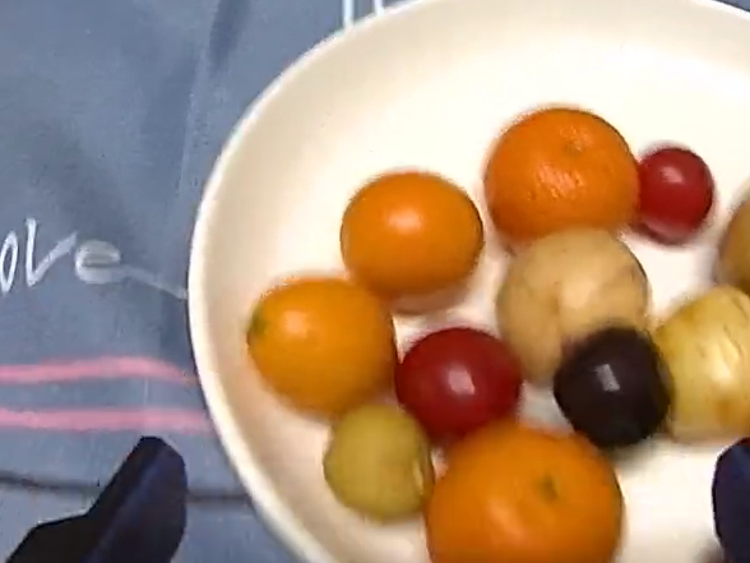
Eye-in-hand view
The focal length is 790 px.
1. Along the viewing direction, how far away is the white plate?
~267 mm.
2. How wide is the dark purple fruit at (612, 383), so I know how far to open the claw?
~24 mm.
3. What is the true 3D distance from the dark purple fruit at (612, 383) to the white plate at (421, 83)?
~140 mm.
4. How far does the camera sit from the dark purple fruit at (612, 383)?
~163 mm.
